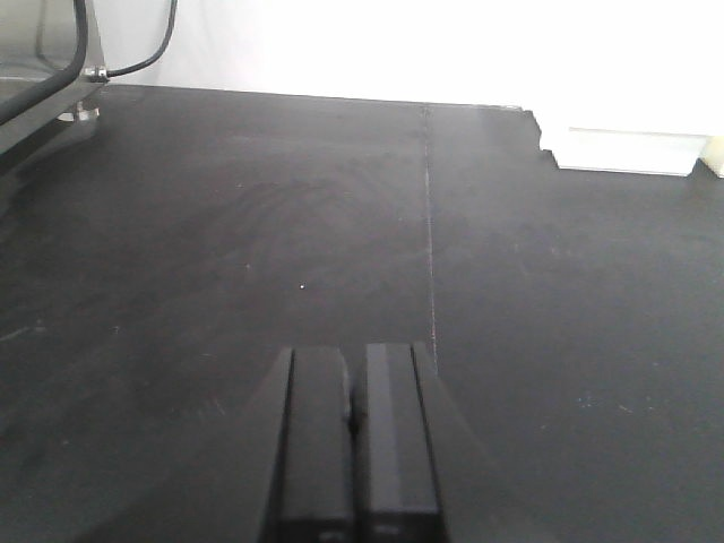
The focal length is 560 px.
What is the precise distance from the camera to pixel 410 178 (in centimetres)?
55.6

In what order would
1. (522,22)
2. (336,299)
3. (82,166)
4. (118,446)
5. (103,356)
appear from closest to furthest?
(118,446)
(103,356)
(336,299)
(82,166)
(522,22)

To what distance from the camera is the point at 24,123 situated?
52.8 cm

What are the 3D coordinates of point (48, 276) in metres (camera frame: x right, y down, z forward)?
(-0.216, 0.020, 0.402)

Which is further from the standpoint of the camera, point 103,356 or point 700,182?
point 700,182

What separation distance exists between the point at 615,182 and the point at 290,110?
395 millimetres

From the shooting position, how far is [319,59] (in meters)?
0.755

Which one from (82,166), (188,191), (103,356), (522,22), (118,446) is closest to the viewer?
(118,446)

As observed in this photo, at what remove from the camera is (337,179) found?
0.552m

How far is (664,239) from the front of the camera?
46.7 centimetres

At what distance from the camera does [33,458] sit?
275 mm

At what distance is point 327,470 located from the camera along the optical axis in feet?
0.260

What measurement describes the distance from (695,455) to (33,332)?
38.4 centimetres

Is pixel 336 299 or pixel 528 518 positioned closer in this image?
pixel 528 518

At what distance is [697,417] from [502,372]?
0.341 feet

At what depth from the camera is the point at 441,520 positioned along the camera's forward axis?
6.7 cm

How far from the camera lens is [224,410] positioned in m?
0.304

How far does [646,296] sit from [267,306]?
0.267 metres

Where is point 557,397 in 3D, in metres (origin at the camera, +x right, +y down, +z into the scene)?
(0.117, 0.084, 0.318)

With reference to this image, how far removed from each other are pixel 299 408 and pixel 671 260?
0.435 metres

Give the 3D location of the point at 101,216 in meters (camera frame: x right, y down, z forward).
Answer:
(-0.211, -0.027, 0.475)

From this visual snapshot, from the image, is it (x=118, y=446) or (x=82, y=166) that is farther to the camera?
(x=82, y=166)

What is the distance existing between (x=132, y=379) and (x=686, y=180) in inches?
21.31
